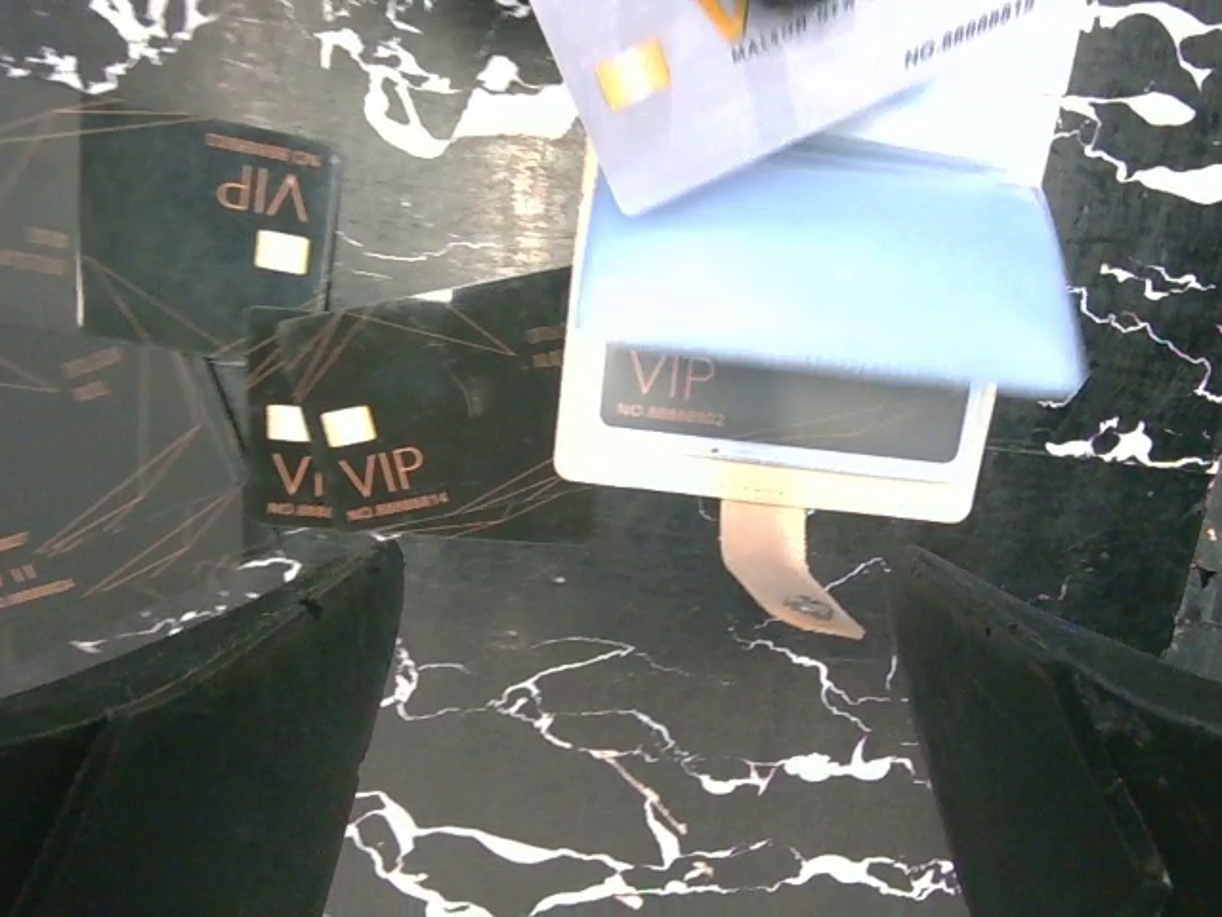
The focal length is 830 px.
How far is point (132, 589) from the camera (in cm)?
21.3
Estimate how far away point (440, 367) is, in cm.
19.9
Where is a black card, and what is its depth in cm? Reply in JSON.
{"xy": [422, 377], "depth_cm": 20.0}
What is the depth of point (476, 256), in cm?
19.5
